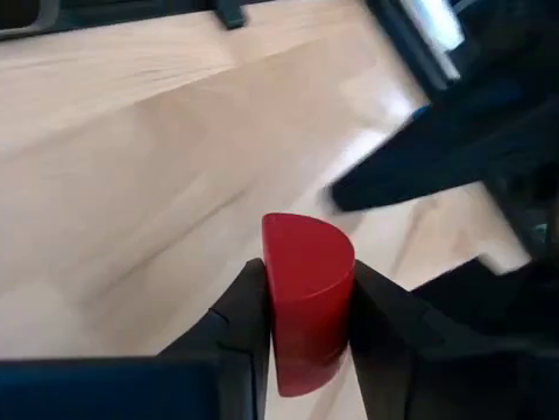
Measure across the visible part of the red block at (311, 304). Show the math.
True span ≈ 4.3 cm
Edges: (307, 216), (316, 390)
Span in the image = √((316 − 307)² + (390 − 216)²) = 174 px
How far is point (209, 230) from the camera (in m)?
0.189
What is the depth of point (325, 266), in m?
0.084
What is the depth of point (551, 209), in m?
0.127
